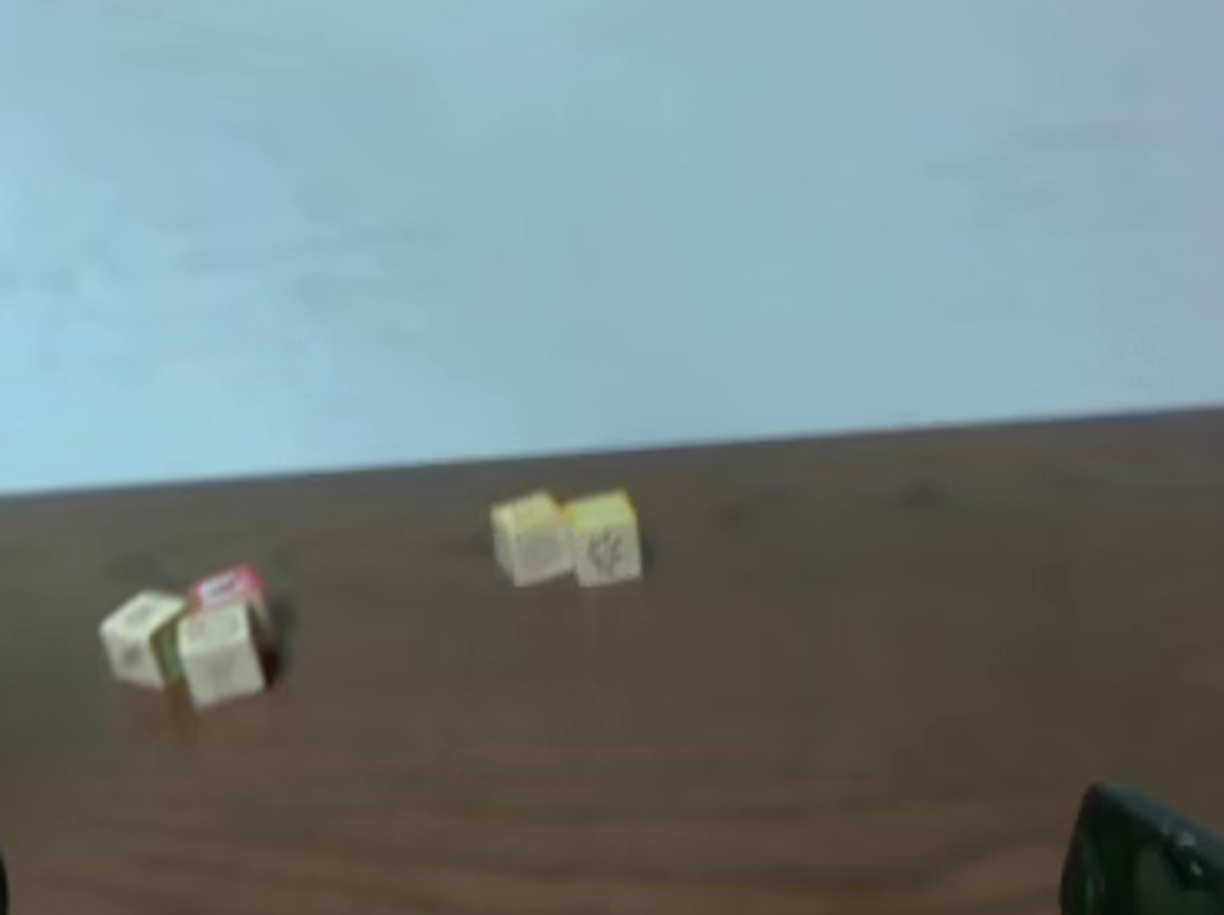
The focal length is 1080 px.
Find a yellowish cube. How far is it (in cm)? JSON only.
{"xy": [605, 515], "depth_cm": 49.1}
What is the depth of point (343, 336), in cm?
62.1
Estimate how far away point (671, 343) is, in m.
0.591
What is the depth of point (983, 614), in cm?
43.5
